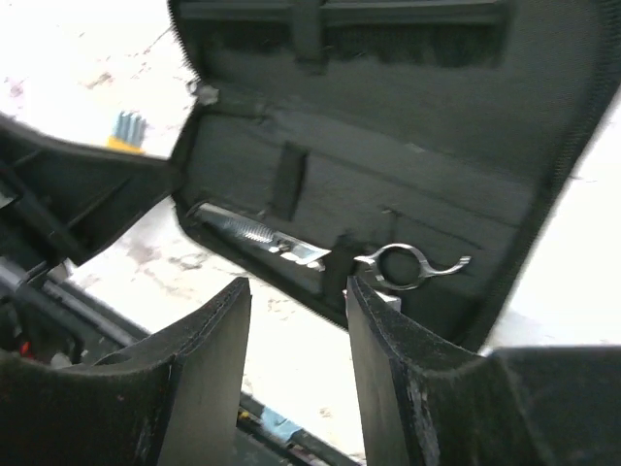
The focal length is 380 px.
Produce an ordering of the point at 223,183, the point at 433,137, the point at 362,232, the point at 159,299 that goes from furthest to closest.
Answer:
1. the point at 159,299
2. the point at 223,183
3. the point at 362,232
4. the point at 433,137

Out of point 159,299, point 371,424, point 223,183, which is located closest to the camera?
point 371,424

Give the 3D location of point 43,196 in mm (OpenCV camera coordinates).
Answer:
(-145, -21, 202)

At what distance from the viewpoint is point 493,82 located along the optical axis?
0.162 meters

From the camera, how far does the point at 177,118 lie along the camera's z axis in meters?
0.263

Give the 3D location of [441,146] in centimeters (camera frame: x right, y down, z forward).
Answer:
(6.0, -4.2, 17.9)

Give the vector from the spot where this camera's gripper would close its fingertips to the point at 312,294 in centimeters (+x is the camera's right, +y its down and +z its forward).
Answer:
(0.6, 1.5, 7.4)

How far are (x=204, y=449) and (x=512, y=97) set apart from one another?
170mm

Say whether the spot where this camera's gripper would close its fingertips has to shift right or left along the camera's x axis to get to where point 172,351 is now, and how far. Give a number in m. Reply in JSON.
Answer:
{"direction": "left", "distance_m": 0.023}

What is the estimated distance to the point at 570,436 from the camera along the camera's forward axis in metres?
0.029

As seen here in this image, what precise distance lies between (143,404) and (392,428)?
0.039m

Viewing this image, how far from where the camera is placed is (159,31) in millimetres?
262

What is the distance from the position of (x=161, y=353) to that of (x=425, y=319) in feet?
0.480

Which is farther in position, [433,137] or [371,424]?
[433,137]

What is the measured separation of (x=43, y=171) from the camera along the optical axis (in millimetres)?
199

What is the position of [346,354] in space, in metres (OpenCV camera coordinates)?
(0.020, 0.070, 0.223)

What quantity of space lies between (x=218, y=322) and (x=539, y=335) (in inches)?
6.05

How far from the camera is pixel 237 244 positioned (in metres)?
0.244

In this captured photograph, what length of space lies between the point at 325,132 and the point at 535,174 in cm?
10.5

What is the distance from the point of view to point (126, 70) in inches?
11.05

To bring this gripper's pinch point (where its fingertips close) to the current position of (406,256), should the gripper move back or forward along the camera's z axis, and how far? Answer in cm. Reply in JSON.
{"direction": "forward", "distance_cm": 4.4}

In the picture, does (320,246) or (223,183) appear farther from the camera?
(223,183)

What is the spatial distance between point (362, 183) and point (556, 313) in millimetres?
110

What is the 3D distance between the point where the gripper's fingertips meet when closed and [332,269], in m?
0.065

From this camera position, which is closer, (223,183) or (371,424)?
(371,424)

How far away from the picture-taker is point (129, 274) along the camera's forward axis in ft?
0.991

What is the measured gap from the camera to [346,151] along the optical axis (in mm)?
204
